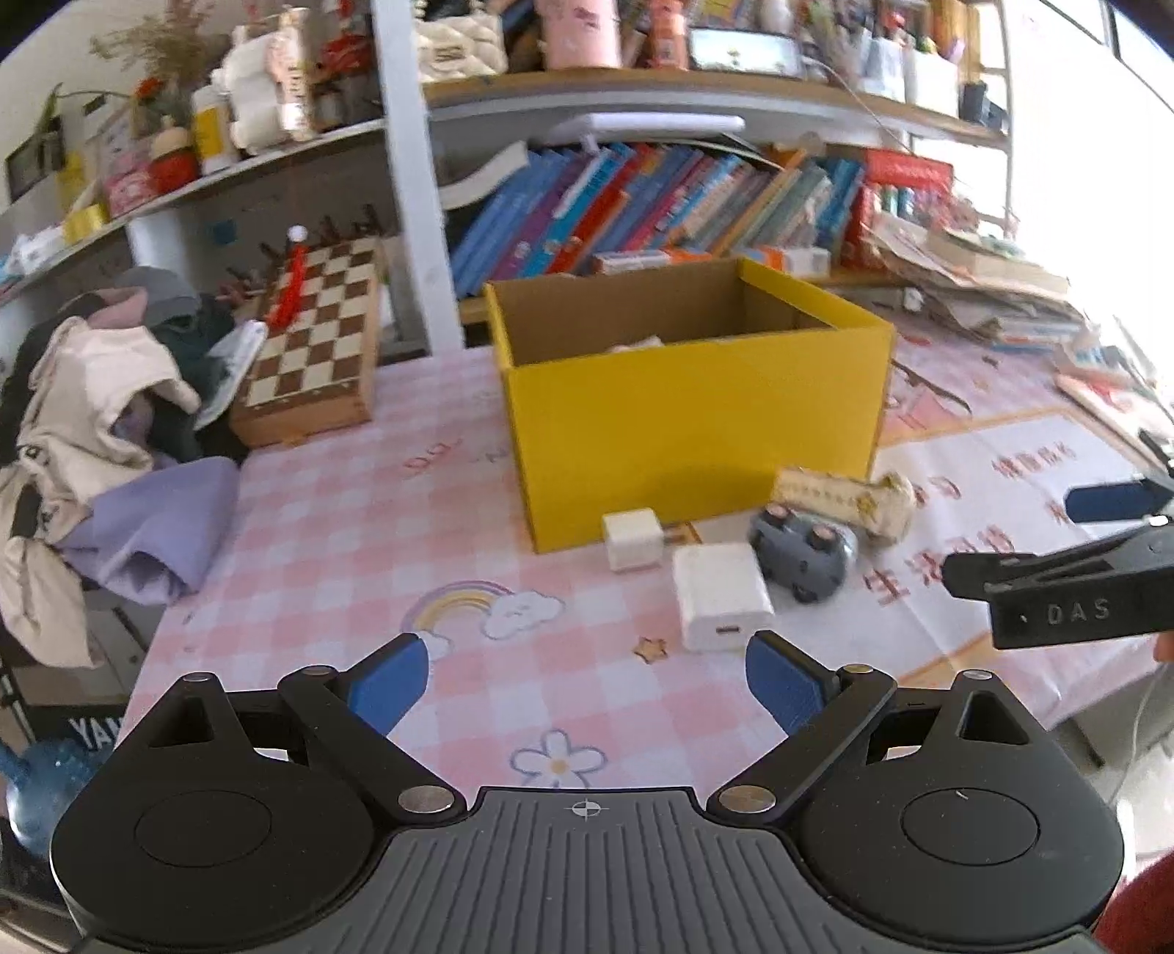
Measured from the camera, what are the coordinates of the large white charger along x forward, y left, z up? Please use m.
[0.253, -0.064, -0.043]
